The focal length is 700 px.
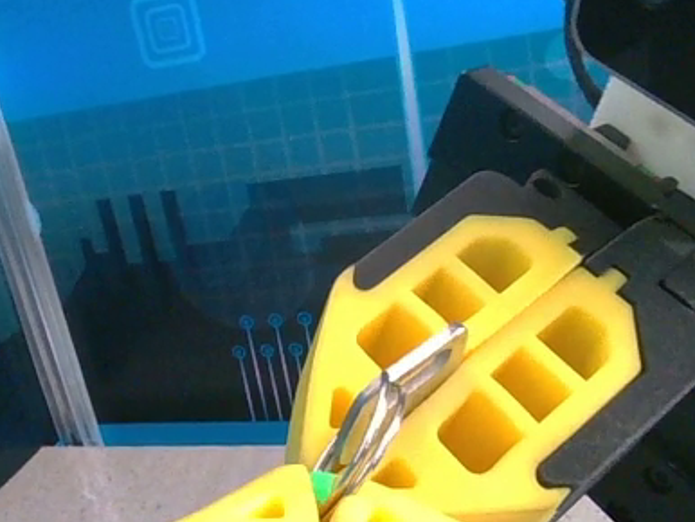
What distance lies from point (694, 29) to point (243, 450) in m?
0.768

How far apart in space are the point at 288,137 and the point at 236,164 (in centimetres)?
6.9

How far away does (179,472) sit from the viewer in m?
0.785

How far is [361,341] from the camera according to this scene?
0.116 m

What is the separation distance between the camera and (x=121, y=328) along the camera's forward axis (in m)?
0.885

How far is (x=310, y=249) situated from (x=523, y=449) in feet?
2.269

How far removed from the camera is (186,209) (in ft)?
2.644

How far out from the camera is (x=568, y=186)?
141mm

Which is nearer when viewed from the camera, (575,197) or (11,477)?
(575,197)

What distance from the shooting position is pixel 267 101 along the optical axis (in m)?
0.741

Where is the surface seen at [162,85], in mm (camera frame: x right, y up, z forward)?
(-202, 192, 758)

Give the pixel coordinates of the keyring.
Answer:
[371, 422]

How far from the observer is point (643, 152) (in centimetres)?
14.9

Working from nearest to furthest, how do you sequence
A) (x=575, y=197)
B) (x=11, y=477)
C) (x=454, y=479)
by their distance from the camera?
(x=454, y=479), (x=575, y=197), (x=11, y=477)

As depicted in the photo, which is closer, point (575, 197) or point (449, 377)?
point (449, 377)

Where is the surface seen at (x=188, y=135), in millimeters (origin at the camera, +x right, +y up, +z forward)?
(-178, 139, 773)

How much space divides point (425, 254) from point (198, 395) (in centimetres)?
81.6

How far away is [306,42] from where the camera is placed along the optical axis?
27.96 inches
